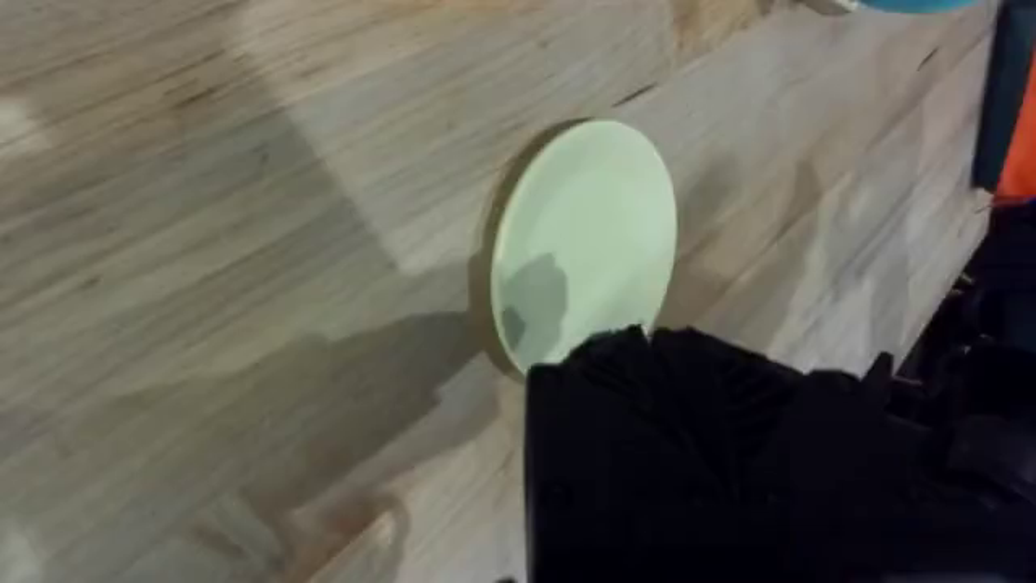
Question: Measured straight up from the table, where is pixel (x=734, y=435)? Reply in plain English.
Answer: Pixel (x=734, y=435) is 0.118 m above the table.

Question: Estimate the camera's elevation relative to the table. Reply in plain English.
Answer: The camera is 0.164 m above the table.

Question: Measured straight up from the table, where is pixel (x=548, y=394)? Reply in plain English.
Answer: Relative to the table, the height of pixel (x=548, y=394) is 0.086 m.

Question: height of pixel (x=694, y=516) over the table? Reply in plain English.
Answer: Pixel (x=694, y=516) is 0.124 m above the table.

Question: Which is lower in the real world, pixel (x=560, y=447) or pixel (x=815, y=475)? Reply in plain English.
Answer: The one that's lower is pixel (x=560, y=447).

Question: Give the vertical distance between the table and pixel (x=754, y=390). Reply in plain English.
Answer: Relative to the table, the height of pixel (x=754, y=390) is 0.113 m.

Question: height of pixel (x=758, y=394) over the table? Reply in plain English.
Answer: Pixel (x=758, y=394) is 0.115 m above the table.

